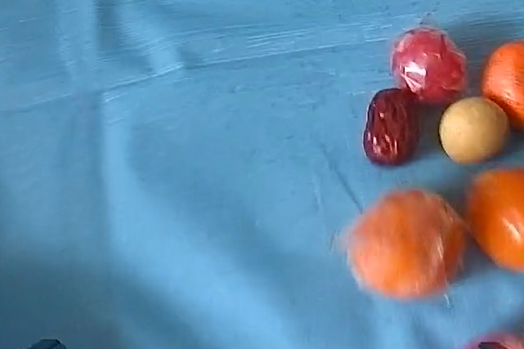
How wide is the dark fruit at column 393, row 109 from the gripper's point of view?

2.1 cm

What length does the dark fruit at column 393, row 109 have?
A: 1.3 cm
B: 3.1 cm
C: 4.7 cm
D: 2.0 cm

B: 3.1 cm

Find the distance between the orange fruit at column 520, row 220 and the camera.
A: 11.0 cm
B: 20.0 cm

B: 20.0 cm

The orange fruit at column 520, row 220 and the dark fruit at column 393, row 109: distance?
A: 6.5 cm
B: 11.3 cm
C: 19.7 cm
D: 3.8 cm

A: 6.5 cm

